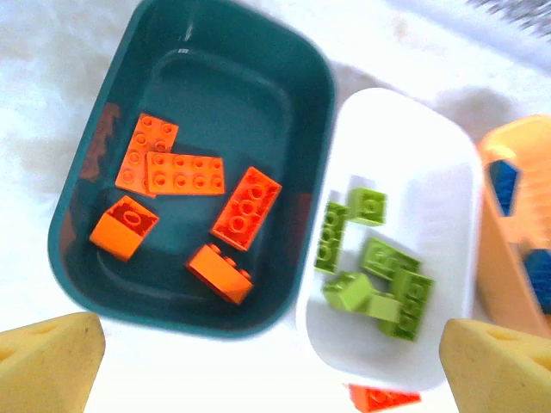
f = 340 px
Operator: Which image half, left or right, should the arm drop a lid in so it is on the other side from the white tray at (393, 144)?
1. left
2. right
Robot: 1
Operator: If this photo were printed on clear film and viewed from the back, would the square green brick at (366, 202) be on the right or left of the orange-red lego at (238, 224)?
1. right
2. left
Robot: 2
